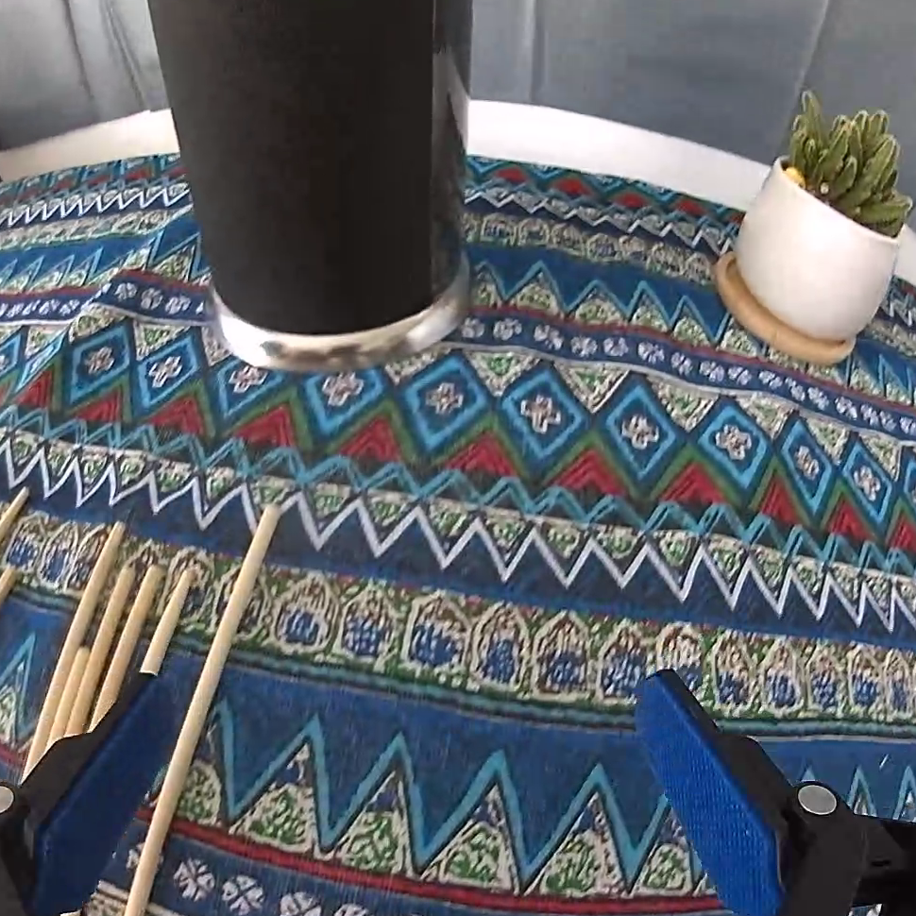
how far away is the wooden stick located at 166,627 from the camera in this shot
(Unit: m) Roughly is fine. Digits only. 0.16
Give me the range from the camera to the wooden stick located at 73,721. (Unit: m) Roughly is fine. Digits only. 0.14
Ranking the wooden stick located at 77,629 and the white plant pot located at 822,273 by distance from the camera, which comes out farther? white plant pot
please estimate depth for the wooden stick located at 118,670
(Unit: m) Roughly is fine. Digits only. 0.15
